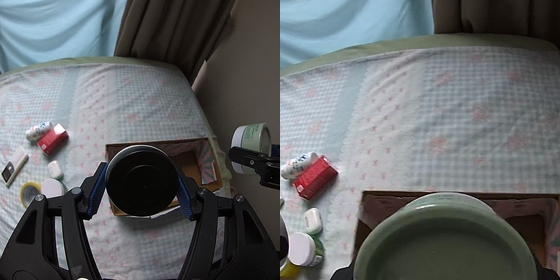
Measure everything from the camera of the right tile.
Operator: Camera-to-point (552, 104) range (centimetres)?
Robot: 50 centimeters.
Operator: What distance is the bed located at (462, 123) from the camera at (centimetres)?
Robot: 52 centimeters.
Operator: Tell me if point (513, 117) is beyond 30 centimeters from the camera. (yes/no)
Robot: Yes.
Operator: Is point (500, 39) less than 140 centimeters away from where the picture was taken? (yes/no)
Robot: Yes.
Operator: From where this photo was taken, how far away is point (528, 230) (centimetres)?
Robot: 36 centimeters.
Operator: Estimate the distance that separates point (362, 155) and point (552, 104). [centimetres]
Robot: 47 centimeters.
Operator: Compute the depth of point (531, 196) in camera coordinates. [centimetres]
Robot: 31 centimeters.
